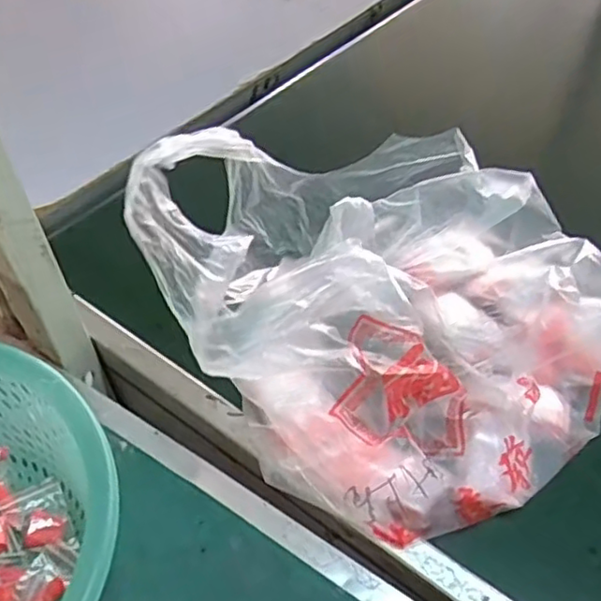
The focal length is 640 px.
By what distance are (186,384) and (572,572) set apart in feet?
1.04

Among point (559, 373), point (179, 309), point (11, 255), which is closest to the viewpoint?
point (179, 309)

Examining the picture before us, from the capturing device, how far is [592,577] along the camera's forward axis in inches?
16.33

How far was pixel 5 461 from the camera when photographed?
1.529 feet

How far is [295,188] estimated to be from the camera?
57.6 cm

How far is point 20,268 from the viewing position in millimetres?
460

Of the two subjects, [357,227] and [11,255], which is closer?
[11,255]

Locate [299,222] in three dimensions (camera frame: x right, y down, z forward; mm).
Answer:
(0, -71, 601)

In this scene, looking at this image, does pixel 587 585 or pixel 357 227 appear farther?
pixel 357 227

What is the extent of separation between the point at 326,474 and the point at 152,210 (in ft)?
0.71

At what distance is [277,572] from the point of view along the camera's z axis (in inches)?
16.30

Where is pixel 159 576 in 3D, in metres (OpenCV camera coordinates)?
(-0.094, 0.185, 0.421)

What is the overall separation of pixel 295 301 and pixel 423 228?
0.21m

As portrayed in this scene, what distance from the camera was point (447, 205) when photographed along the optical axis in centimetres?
57.3

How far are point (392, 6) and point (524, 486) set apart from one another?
805 mm

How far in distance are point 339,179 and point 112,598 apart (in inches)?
15.52

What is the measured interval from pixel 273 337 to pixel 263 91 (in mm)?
523

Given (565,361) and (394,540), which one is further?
(565,361)

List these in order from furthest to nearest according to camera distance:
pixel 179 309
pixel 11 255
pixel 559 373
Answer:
pixel 559 373, pixel 11 255, pixel 179 309

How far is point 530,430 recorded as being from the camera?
0.45 meters

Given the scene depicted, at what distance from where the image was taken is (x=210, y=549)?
429mm

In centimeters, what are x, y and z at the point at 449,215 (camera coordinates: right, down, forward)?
(13.4, -7.5, 57.3)

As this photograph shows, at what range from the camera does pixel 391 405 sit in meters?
0.43
